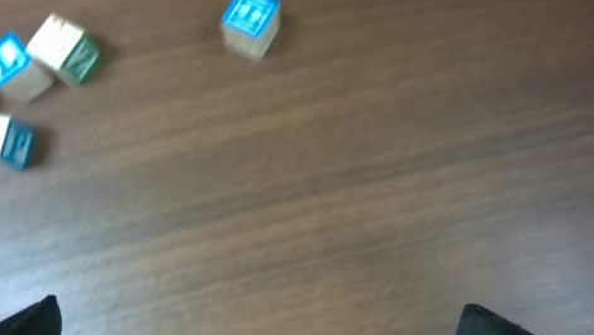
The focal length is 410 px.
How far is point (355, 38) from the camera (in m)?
0.308
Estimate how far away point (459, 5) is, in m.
0.312
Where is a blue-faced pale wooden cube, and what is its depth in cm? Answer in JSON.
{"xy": [18, 79], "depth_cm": 28.3}
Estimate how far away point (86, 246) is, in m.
0.278
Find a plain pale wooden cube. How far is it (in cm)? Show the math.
Location: (61, 47)
Edges: (52, 69), (83, 28)
Span in the image = √((83 − 52)² + (69 − 28)²) = 51 px
Real span ≈ 3.5 cm
Depth = focal length × real span / span in the image = 410 × 3.5 / 51 = 28.1 cm
